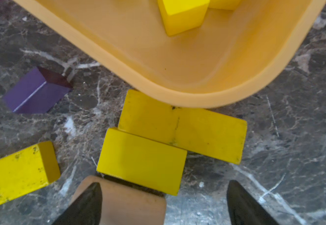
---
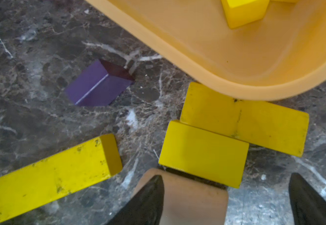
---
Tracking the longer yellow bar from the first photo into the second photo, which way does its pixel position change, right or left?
right
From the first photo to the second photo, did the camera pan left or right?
left
